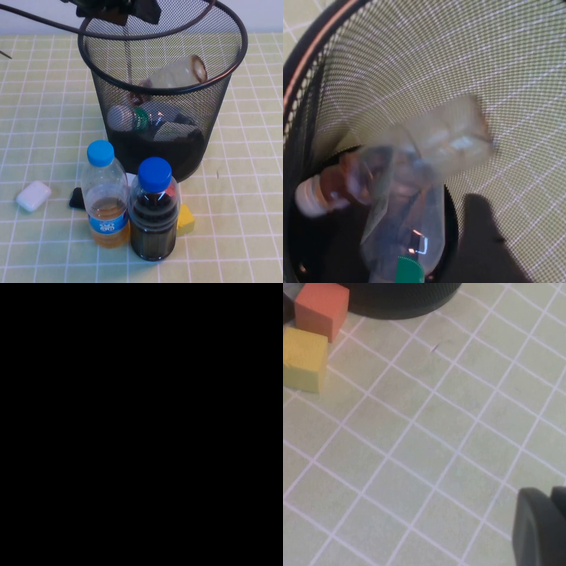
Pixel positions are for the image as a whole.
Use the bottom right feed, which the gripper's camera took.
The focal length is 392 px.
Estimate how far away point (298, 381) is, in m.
0.336
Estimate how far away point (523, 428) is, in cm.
38.1
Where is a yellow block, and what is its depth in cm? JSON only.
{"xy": [301, 358], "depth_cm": 32.0}
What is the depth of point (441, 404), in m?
0.373
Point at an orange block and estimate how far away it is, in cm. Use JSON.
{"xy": [322, 308], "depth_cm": 34.1}
